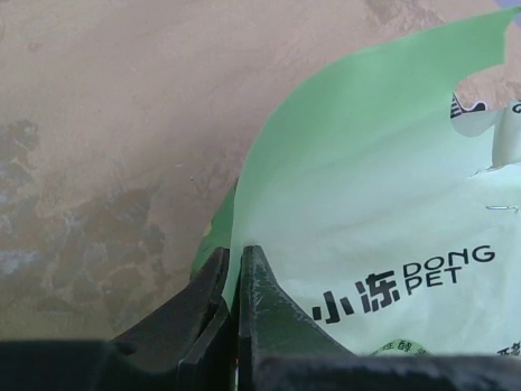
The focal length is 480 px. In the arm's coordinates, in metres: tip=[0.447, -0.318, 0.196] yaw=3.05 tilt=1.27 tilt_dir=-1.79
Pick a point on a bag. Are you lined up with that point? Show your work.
Bag: pixel (431, 222)
Where the gripper would land if it went straight down: (139, 320)
Error right in the picture ≈ 0.066 m
Error up in the picture ≈ 0.016 m
Picture right, in the arm's axes = (cos(yaw), sin(yaw)) = (cos(3.05), sin(3.05)) = (-0.996, 0.091)
Picture up, in the arm's axes = (-sin(yaw), cos(yaw)) = (-0.091, -0.996)
Move = error right · picture right + error up · picture up = 0.066 · (-0.996, 0.091) + 0.016 · (-0.091, -0.996) = (-0.067, -0.010) m
Goal = tip + move = (0.447, -0.318) + (-0.067, -0.010) = (0.380, -0.328) m
Length of the move = √((-0.067)² + (-0.010)²) = 0.068 m
Lined up (within 0.02 m)? 0.068 ≥ 0.02, so no
